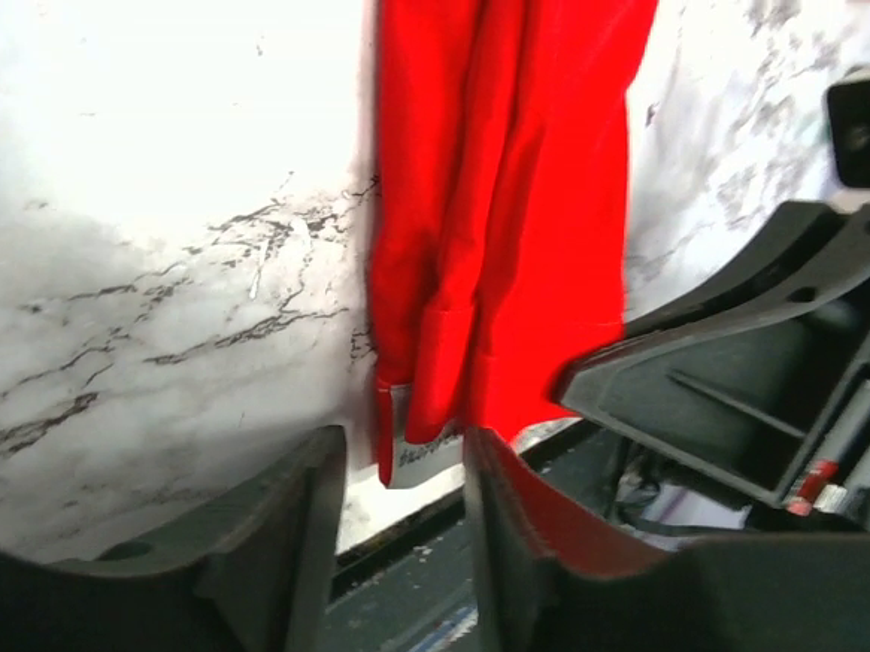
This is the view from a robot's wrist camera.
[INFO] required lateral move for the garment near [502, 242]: Right.
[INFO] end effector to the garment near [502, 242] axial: 3.1cm.
